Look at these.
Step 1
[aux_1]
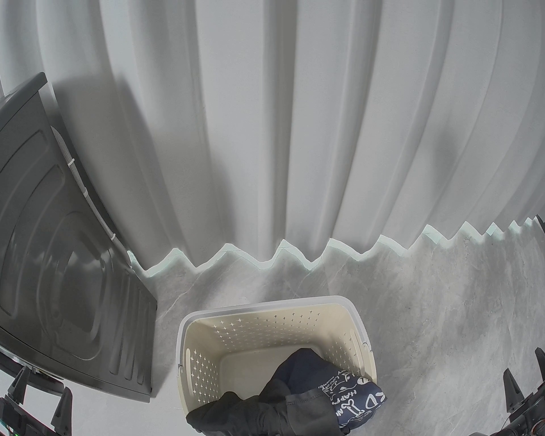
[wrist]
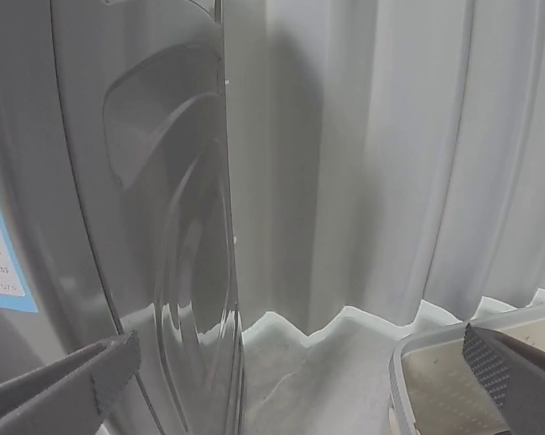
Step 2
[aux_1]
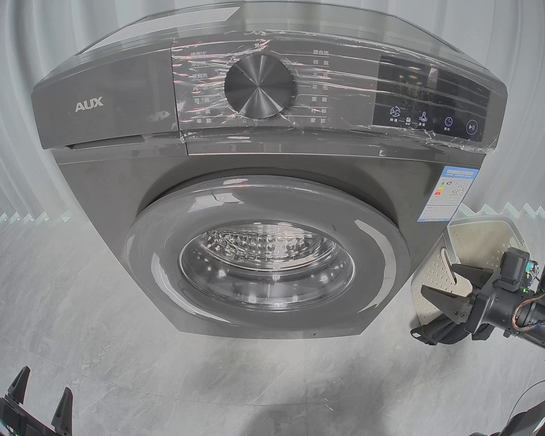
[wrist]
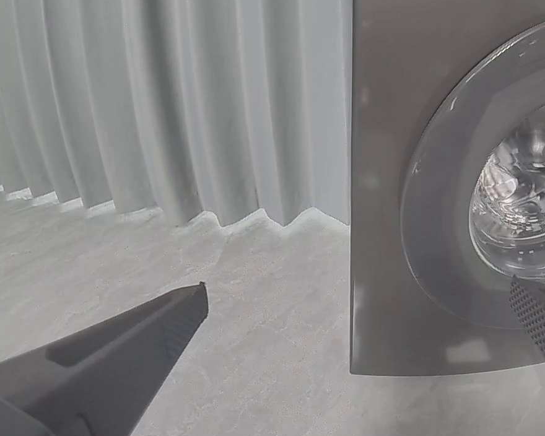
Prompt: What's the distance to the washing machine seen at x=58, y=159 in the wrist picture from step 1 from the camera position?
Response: Close to 0.103 m.

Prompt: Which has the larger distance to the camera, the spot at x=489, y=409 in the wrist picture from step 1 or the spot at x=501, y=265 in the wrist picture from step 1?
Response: The more distant is the spot at x=501, y=265 in the wrist picture from step 1.

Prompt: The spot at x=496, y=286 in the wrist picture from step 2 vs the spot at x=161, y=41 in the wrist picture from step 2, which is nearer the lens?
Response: That would be the spot at x=496, y=286 in the wrist picture from step 2.

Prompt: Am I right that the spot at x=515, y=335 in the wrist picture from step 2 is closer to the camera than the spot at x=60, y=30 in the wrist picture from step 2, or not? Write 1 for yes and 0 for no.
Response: 1

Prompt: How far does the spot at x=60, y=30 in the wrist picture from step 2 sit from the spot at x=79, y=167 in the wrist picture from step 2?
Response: I get 0.497 m.

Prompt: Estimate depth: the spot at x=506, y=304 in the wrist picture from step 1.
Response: That's 0.863 m.

